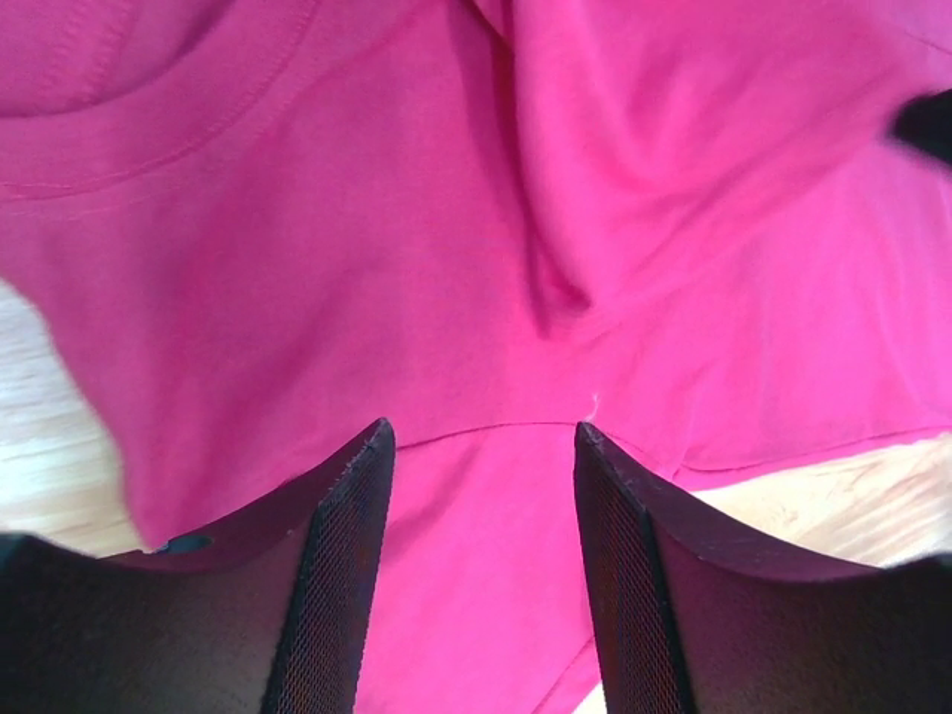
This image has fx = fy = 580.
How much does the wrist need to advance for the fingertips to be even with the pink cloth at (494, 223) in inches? Approx. 3.5 inches.
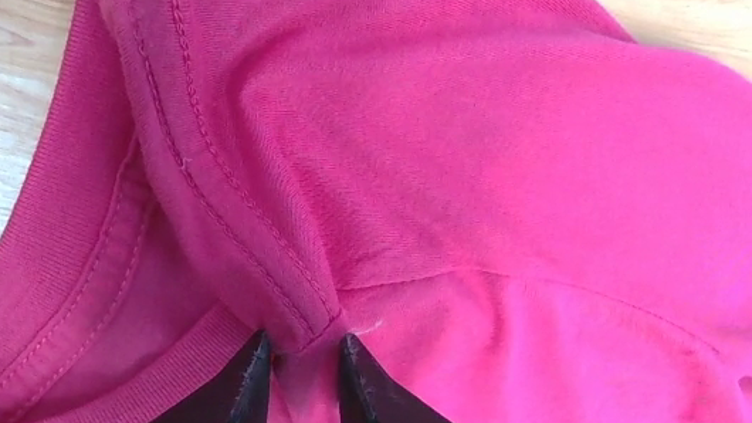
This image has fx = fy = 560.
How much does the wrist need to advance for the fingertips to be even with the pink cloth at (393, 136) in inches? Approx. 1.6 inches.
